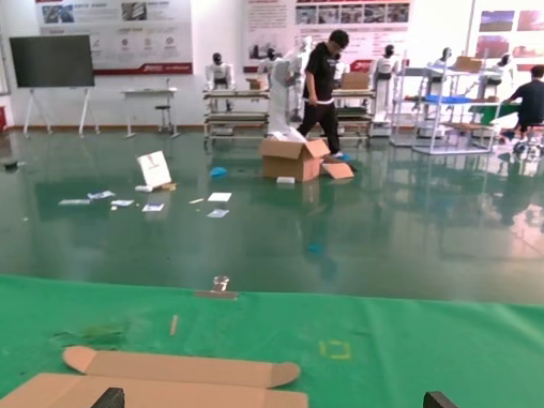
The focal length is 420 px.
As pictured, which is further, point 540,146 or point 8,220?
point 540,146

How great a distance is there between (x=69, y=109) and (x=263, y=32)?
11.927ft

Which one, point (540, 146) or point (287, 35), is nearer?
point (540, 146)

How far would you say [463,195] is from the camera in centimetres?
452.3

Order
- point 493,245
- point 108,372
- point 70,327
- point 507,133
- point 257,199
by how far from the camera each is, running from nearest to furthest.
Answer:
1. point 108,372
2. point 70,327
3. point 493,245
4. point 257,199
5. point 507,133

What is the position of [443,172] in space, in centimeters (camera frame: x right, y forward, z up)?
(215.6, 540.8, 38.6)

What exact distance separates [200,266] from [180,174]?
2477 mm

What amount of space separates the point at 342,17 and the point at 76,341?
718.5 cm

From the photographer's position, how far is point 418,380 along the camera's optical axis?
1.692 feet

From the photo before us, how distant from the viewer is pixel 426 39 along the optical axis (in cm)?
689.1

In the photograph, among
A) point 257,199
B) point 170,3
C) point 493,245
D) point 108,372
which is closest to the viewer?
point 108,372

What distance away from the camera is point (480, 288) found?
2618 mm

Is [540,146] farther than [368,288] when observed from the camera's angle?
Yes

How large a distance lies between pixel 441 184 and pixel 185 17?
4.775 meters

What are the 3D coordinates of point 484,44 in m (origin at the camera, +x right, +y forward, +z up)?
(3.338, 6.847, 2.507)

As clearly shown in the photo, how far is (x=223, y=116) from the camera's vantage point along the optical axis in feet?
21.965

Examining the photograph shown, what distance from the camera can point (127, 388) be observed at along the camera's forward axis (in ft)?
1.562

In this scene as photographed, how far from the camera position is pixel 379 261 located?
2.885m

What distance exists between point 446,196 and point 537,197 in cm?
99.9

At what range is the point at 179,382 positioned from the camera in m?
0.495

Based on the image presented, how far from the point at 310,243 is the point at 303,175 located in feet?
4.461

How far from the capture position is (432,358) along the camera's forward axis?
1.840ft

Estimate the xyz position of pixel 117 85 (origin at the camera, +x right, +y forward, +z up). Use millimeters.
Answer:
(-2666, 7152, 2046)
